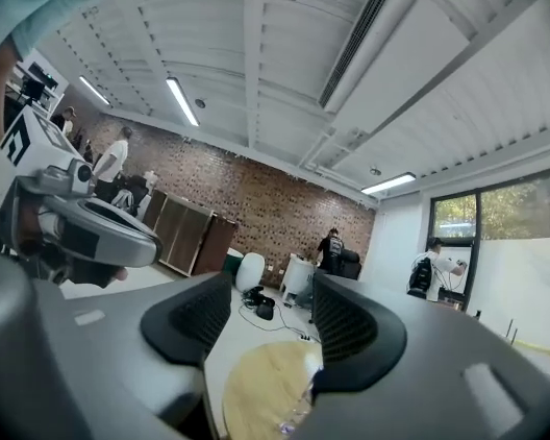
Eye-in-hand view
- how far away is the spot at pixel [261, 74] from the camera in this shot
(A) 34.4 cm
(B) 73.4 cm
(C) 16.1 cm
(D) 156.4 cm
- (D)
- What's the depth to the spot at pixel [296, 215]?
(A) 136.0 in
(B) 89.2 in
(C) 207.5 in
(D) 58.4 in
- (A)
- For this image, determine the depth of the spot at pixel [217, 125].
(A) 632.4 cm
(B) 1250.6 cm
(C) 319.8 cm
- (C)
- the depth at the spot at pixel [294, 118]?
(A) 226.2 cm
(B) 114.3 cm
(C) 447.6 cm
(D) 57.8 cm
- (A)
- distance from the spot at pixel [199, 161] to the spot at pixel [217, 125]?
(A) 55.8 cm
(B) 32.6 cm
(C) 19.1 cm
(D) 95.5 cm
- (D)
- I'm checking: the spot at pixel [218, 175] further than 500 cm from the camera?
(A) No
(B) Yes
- (A)
